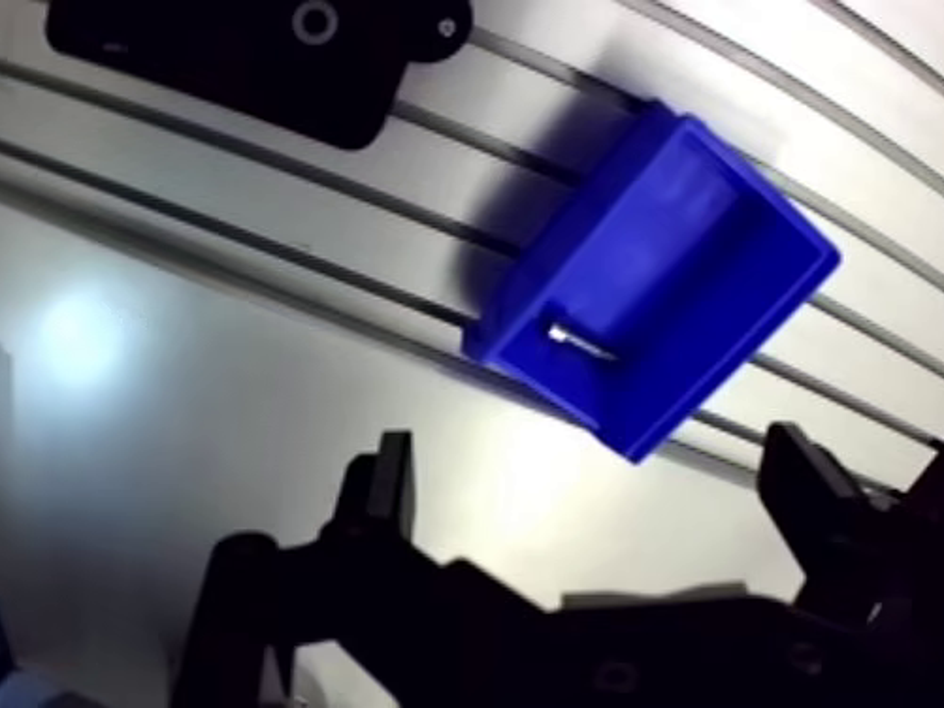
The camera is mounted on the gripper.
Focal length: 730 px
Query: Camera-to-blue bin range?
Result: approx. 328 mm
Query: depth from camera for the slotted bench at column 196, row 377
Result: approx. 432 mm
Query: 60 mm of clearance, enough for the blue bin? Write 1 for yes and 0 for no.
Result: 0
